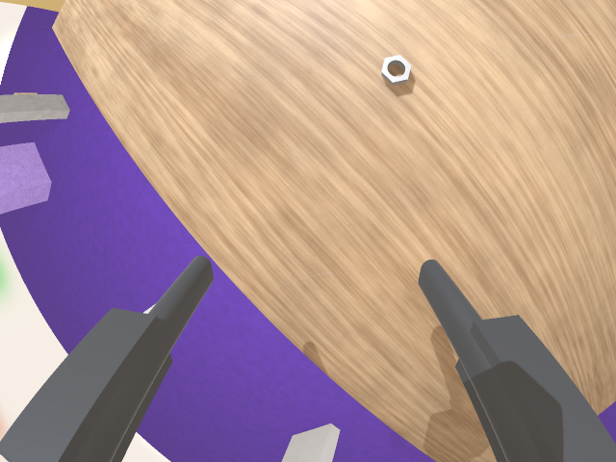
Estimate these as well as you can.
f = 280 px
[request] If you measured from the camera, would the nut located at 396,62 or the spot at pixel 212,399 be closer?
[reply] the nut located at 396,62
[request] Would the spot at pixel 572,265 be more than 0.3 m from the camera in this shot? (Y/N)
[reply] N
[request] Judging from the image, how far is the nut located at 396,62 from the spot at pixel 127,0?
[reply] 0.325 m
[request] Depth-wise, which is further back, the spot at pixel 109,273 or the spot at pixel 127,0?
[reply] the spot at pixel 109,273
[request] the depth at the spot at pixel 93,38?
[reply] 0.236 m
[request] What's the as-the-crow-flies distance from the spot at pixel 545,277 to the spot at pixel 93,38?
[reply] 0.574 m
[request] Tell me how far into the scene the spot at pixel 470,217 sits, measured from the camera.
[reply] 0.191 m
